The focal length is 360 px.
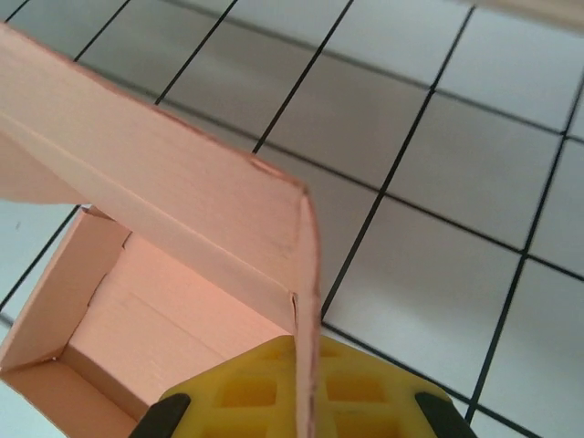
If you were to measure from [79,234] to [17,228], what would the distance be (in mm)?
108

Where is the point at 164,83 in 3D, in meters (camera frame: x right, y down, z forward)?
(-0.109, -0.120, 0.308)

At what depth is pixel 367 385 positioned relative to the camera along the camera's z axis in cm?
7.0

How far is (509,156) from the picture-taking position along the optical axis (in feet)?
0.846

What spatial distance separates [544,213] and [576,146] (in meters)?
0.061

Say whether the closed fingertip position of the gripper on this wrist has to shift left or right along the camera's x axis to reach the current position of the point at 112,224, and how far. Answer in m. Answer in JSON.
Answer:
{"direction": "left", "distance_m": 0.114}

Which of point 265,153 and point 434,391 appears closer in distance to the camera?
point 434,391

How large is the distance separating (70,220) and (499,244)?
30.6 centimetres

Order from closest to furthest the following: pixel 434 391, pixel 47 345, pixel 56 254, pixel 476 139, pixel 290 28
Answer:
pixel 434 391, pixel 56 254, pixel 47 345, pixel 476 139, pixel 290 28

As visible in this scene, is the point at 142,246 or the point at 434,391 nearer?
the point at 434,391

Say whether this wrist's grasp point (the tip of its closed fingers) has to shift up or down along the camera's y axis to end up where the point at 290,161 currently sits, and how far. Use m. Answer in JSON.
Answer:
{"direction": "up", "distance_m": 0.081}

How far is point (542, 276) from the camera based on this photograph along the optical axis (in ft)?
0.745

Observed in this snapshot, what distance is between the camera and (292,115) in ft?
0.936

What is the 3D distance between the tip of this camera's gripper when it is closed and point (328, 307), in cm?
14.1

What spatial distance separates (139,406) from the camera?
0.721ft

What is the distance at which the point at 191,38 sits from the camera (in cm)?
32.4

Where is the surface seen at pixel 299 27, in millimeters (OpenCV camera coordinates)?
(7, -173, 318)

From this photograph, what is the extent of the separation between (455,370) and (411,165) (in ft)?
0.456

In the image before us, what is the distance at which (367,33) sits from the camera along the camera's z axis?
309mm

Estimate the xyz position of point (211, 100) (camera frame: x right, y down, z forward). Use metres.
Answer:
(-0.067, -0.101, 0.297)

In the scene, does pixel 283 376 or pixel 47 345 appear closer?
pixel 283 376

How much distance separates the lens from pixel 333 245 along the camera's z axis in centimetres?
24.5

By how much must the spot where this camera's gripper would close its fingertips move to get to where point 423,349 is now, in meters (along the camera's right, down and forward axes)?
(0.078, 0.043, 0.125)

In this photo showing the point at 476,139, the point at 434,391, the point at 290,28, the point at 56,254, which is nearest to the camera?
the point at 434,391

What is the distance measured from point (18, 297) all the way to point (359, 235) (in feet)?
0.792

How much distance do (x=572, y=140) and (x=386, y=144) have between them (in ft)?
0.436

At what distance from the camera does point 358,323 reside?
0.743ft
